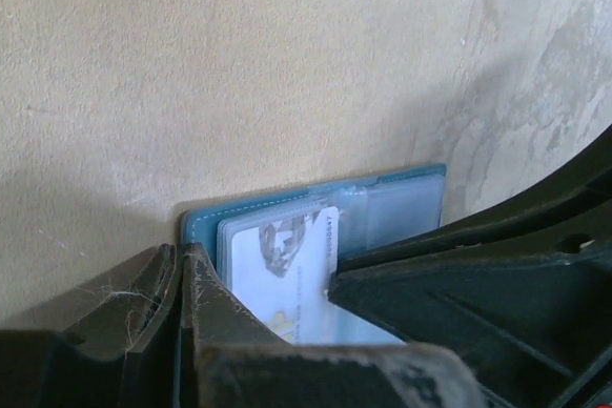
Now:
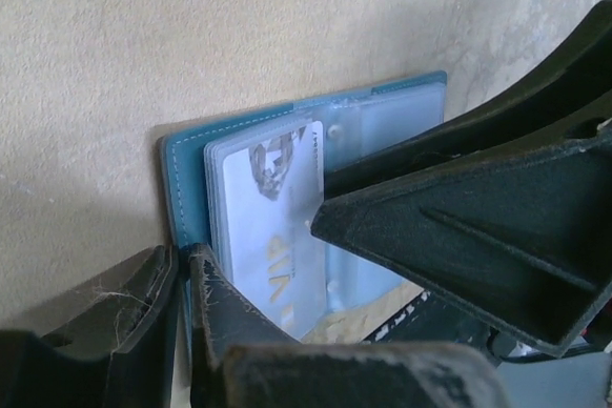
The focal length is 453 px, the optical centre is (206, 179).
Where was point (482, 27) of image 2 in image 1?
[489, 96]
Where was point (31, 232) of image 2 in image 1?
[61, 283]
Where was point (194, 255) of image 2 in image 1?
on the gripper
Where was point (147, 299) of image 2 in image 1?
on the gripper
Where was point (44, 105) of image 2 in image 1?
[83, 168]
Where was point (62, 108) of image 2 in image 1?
[99, 170]
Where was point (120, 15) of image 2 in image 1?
[157, 87]
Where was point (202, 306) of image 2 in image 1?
on the gripper
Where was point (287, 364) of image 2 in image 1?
on the gripper
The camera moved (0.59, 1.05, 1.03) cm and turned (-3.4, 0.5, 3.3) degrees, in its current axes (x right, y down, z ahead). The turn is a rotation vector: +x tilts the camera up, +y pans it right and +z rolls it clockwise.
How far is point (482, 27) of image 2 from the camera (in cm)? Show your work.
Same point in image 1: (489, 96)
Lens distortion: small
Corrected for the turn = (489, 96) rotated by (3.4, -0.5, -3.3) degrees = (481, 52)
Disparity in y = 52 - 27 = 25 px
Pixels from centre = 52 - 179 = -127 px
Depth = (focal length × move down - pixels from centre × move ahead) / disparity = (453 × 1.05 - (-127) × 1.03) / 25 = (475.65 - (-130.81)) / 25 = 606.46 / 25 = 24.3 cm
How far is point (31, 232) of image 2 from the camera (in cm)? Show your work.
Same point in image 1: (61, 283)
Lens distortion: small
Corrected for the turn = (61, 283) rotated by (3.4, -0.5, -3.3) degrees = (64, 263)
Disparity in x = 64 - 31 = 33 px
Pixels from centre = 64 - 206 = -142 px
Depth = (focal length × move right - pixels from centre × move ahead) / disparity = (453 × 0.59 - (-142) × 1.03) / 33 = (267.27 - (-146.26)) / 33 = 413.53 / 33 = 12.5 cm
